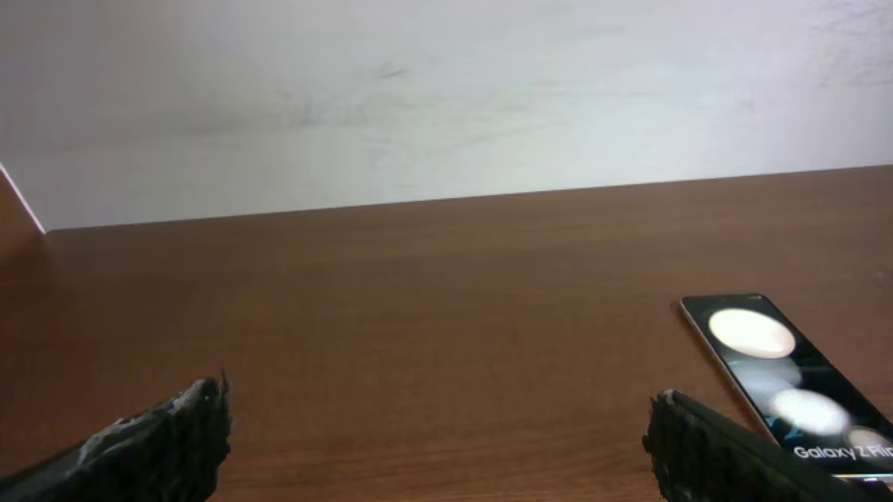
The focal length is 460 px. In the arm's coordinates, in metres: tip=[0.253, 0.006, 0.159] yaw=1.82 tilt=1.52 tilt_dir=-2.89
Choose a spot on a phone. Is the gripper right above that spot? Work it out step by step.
Phone: pixel (823, 423)
Where the gripper would land: below the image
Offset right in the image ≈ 0.216 m
Offset up in the image ≈ 0.122 m
Image right, in the arm's axes = (cos(yaw), sin(yaw)) = (cos(1.82), sin(1.82)) = (-0.247, 0.969)
Image up, in the arm's axes = (-sin(yaw), cos(yaw)) = (-0.969, -0.247)
Move = offset right × image right + offset up × image up = 0.216 × (-0.247, 0.969) + 0.122 × (-0.969, -0.247) = (-0.172, 0.179) m
Goal = tip + move = (0.253, 0.006) + (-0.172, 0.179) = (0.081, 0.185) m
Length of the move = √((-0.172)² + 0.179²) = 0.248 m
Lined up (within 0.02 m)? 0.248 ≥ 0.02, so no
